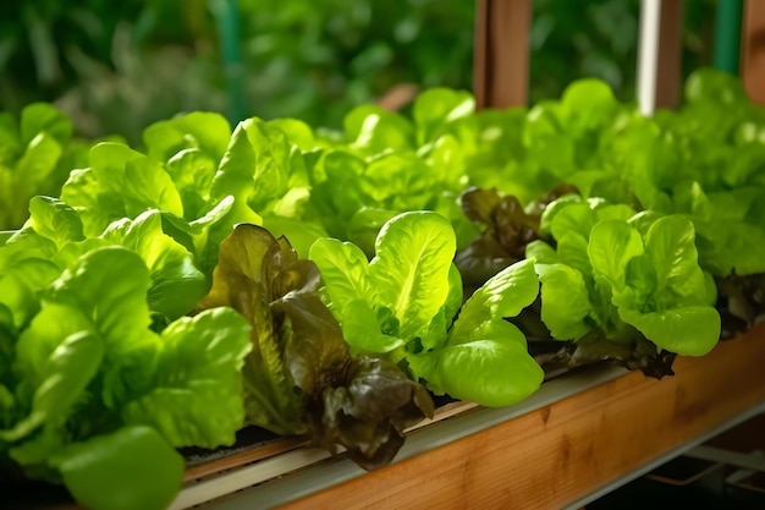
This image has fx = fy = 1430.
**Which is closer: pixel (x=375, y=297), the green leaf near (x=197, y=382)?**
the green leaf near (x=197, y=382)

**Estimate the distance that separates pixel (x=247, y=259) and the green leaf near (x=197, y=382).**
15.7cm

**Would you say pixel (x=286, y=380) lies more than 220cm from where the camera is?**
nope

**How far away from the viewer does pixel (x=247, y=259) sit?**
110.2cm

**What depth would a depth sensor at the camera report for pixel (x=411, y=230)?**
114.4cm

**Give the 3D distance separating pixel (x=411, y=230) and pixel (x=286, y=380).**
16.1cm

